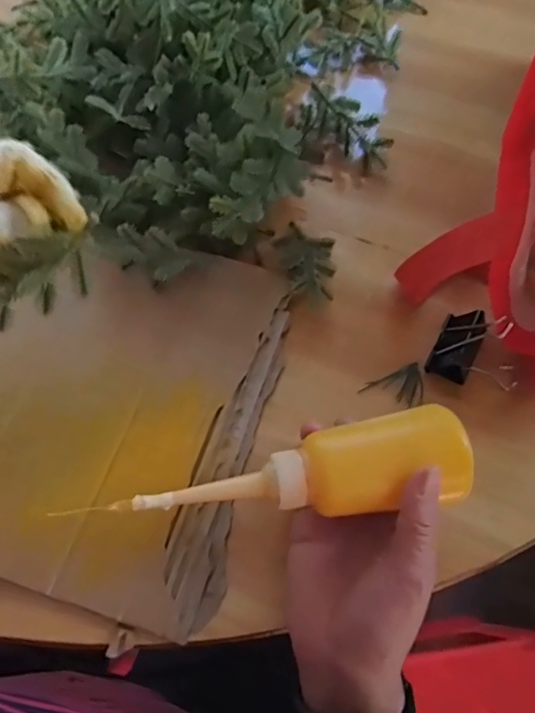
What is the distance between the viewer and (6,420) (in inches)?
14.34

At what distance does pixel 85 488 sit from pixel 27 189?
17.8cm

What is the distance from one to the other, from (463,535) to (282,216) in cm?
28.4

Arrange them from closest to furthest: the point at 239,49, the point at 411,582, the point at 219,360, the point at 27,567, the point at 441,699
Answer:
the point at 411,582 < the point at 27,567 < the point at 219,360 < the point at 239,49 < the point at 441,699

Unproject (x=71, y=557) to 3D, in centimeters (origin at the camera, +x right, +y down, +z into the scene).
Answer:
(-11.5, 11.8, 32.1)

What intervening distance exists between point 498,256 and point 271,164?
17.2 centimetres

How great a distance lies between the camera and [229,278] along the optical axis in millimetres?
407

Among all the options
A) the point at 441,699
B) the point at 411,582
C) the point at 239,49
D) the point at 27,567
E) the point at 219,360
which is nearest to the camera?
the point at 411,582

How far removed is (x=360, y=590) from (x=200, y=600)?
97mm

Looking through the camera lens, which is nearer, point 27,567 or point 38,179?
point 38,179

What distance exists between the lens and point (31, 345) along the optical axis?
0.389 metres

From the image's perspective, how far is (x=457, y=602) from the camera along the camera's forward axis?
100.1cm

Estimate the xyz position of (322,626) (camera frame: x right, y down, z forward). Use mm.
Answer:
(29, 141, 281)

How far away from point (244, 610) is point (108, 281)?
24.6 cm

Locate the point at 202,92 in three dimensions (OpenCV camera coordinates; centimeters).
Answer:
(-5.3, -21.4, 44.0)

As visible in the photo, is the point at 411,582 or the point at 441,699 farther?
the point at 441,699

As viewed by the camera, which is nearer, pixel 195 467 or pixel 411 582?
pixel 411 582

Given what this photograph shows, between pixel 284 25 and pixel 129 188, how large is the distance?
20.6 cm

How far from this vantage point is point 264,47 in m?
0.456

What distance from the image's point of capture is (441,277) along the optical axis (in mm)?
344

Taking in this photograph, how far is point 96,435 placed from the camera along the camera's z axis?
14.09 inches

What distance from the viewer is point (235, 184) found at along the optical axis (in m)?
0.377

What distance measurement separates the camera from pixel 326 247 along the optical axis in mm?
409
